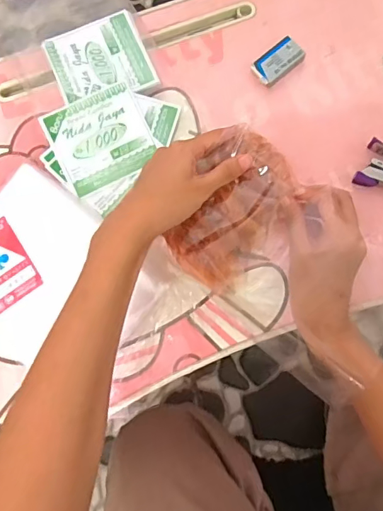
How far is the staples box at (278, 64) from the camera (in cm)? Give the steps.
Edge pixels: (258, 78), (299, 45)
Actual size ≈ 5.4 cm
Size in the image = √((299 − 258)² + (78 − 45)²) = 53 px
Focal length ≈ 450 px
Depth = focal length × actual size / size in the image = 450 × 5.4 / 53 = 45.8 cm
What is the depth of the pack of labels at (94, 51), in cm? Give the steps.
Edge pixels: (56, 81), (145, 46)
Actual size ≈ 9.7 cm
Size in the image = √((145 − 56)² + (81 − 46)²) = 96 px
Depth = focal length × actual size / size in the image = 450 × 9.7 / 96 = 45.5 cm
